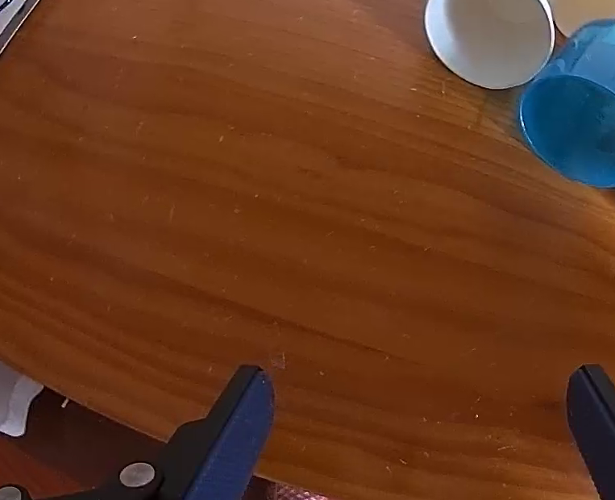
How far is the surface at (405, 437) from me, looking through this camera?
Approximately 7.1 inches.
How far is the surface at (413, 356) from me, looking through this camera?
Approximately 7.7 inches.
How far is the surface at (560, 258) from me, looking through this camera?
Approximately 8.6 inches.
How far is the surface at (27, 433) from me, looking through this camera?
Approximately 32.4 inches.
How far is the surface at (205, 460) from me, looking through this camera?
Approximately 3.3 inches.
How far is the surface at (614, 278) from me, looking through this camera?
Approximately 8.5 inches.
